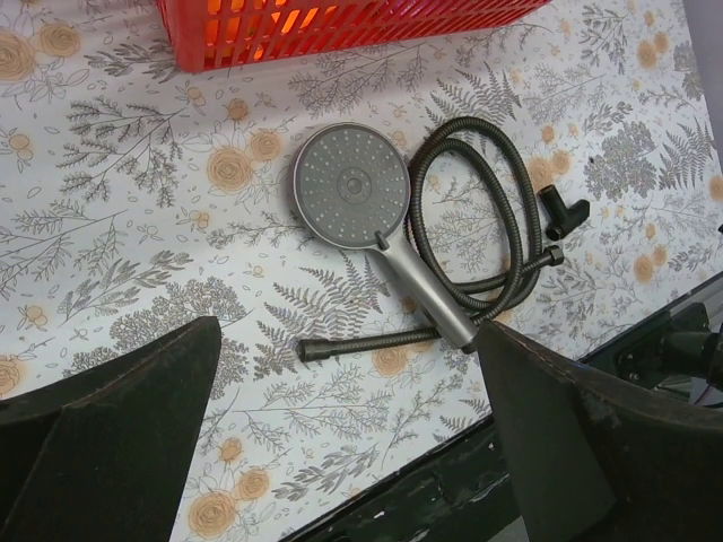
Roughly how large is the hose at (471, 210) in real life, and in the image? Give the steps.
True size: about 21.3 cm
Opposite edges: (431, 134), (520, 303)
Size in pixels = sqrt((520 - 431)^2 + (303 - 134)^2) = 191 px
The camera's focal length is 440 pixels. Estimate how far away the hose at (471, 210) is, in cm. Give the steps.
Depth = focal length * true size / size in pixels = 440 * 21.3 / 191 = 49.1 cm
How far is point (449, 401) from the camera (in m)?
0.481
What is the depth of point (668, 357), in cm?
59.2
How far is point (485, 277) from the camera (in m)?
0.503
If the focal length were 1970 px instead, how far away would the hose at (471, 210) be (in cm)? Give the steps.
Depth = focal length * true size / size in pixels = 1970 * 21.3 / 191 = 219.7 cm
